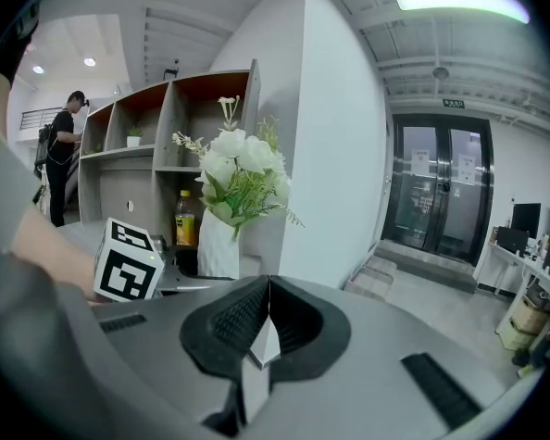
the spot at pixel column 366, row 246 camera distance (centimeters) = 123.0
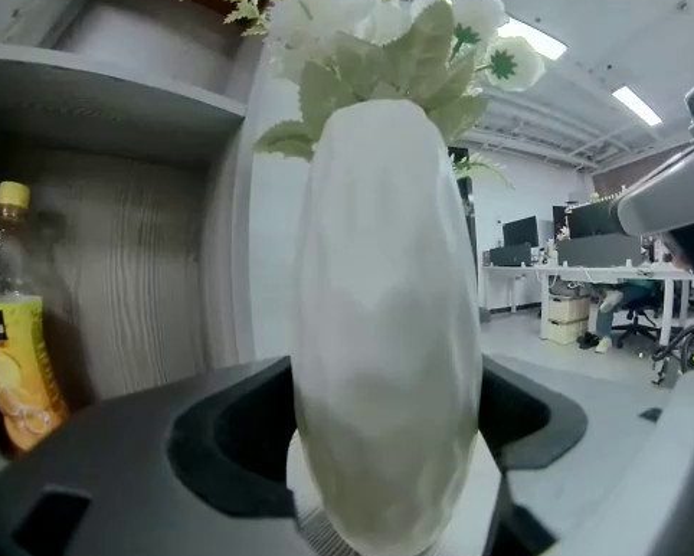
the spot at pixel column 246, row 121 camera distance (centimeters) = 14.3
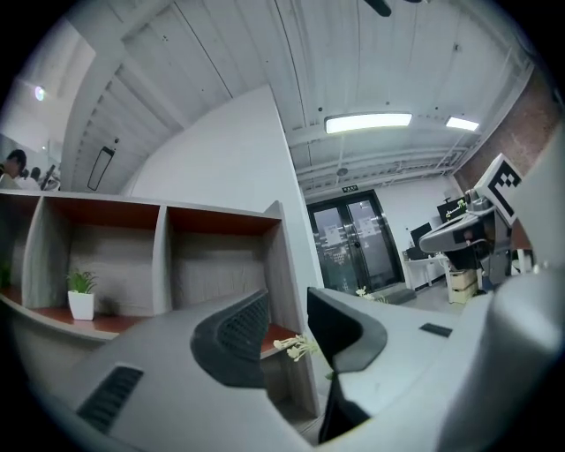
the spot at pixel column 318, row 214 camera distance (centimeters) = 316.1
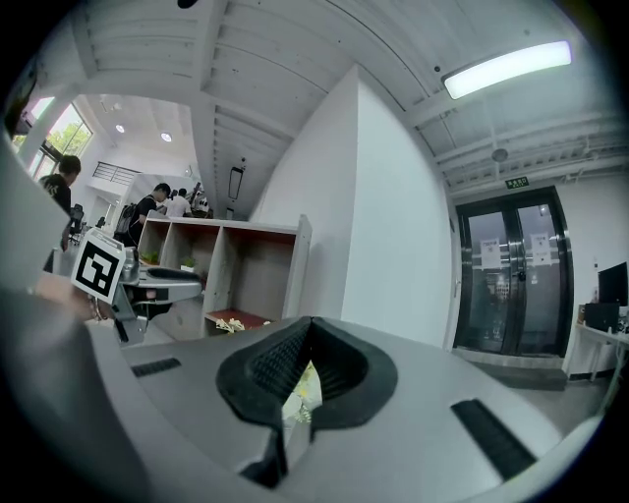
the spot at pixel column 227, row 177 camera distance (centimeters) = 266.6
